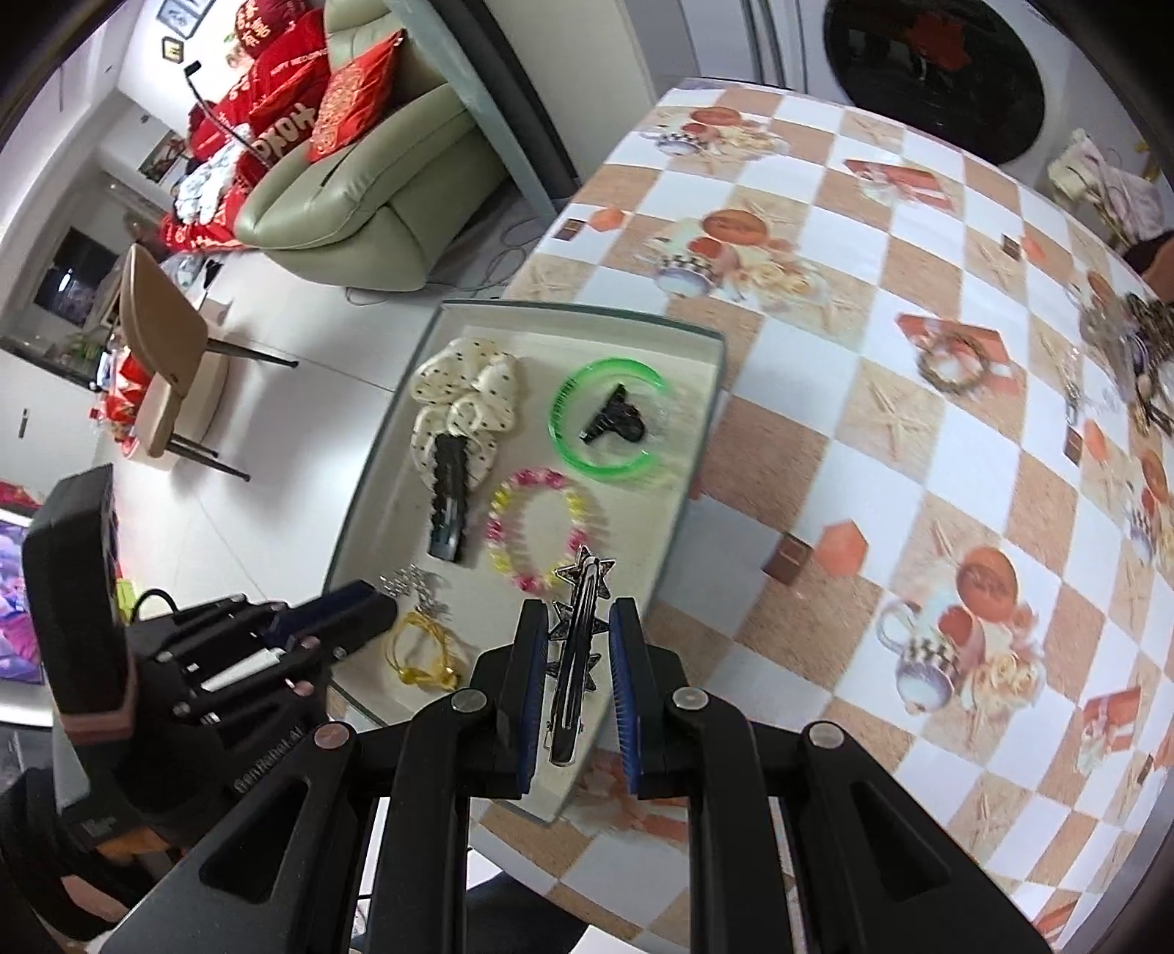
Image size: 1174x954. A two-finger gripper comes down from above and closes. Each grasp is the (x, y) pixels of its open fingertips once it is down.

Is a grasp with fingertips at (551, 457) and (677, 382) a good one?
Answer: Yes

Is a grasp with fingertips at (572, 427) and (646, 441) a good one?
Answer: No

